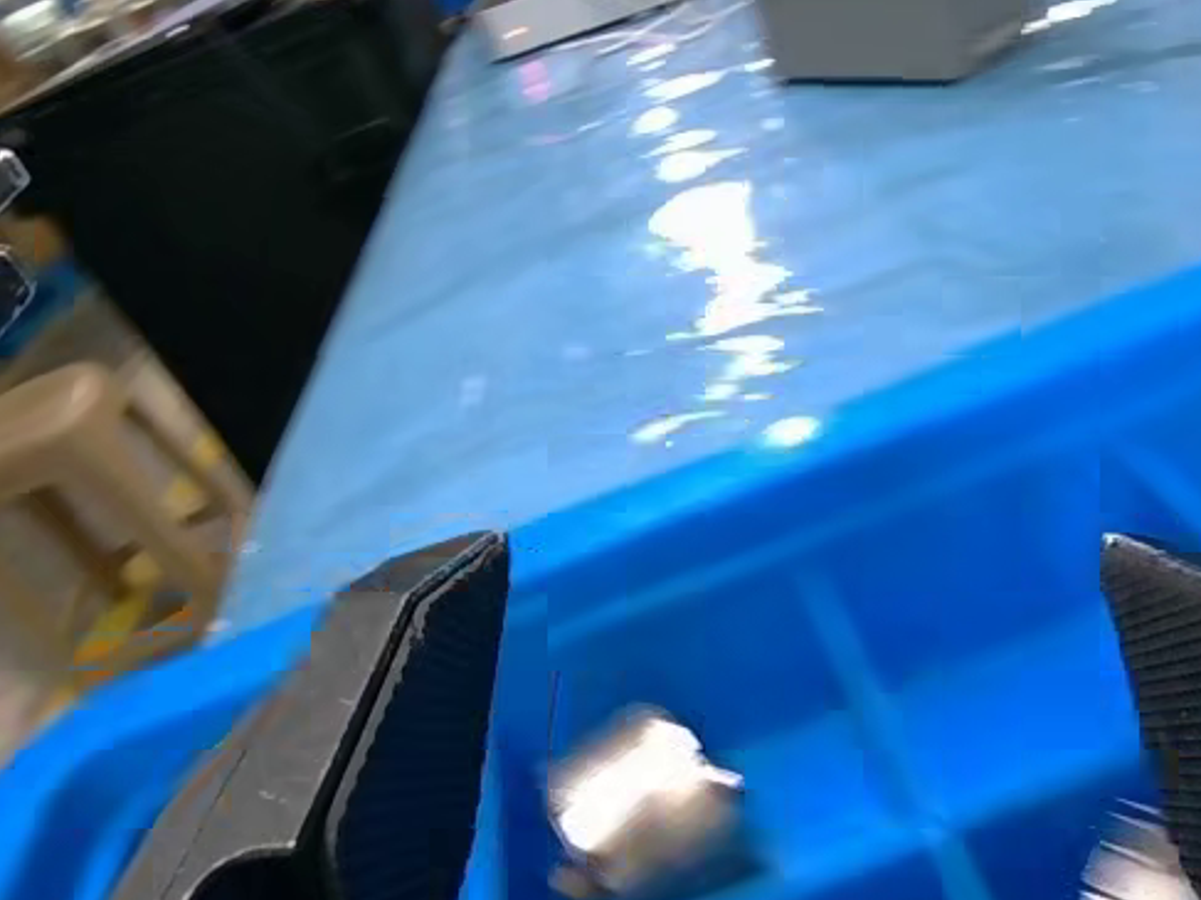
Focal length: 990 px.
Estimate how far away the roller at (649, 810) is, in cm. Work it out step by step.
Physical size ≈ 2.7 cm
Edge pixels: (548, 814), (745, 807)
Apparent size = √((745 − 548)² + (814 − 807)²) = 197 px
Depth = focal length × physical size ÷ apparent size = 990 × 2.7 ÷ 197 = 13.6 cm
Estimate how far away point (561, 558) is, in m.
0.137
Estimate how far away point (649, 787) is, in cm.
13.2
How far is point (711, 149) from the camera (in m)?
0.452
